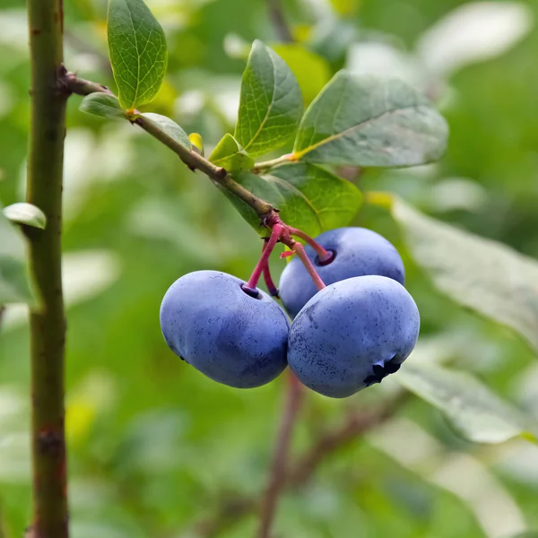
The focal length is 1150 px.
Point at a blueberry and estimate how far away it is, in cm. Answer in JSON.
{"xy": [225, 329], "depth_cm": 11.6}
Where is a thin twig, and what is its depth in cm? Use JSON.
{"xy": [177, 150], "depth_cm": 11.4}
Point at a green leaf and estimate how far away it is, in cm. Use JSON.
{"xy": [370, 125], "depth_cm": 13.6}
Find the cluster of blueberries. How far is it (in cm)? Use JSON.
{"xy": [318, 328], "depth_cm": 11.3}
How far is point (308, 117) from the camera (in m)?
0.132
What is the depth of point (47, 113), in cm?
12.0
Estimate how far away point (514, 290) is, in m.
0.174
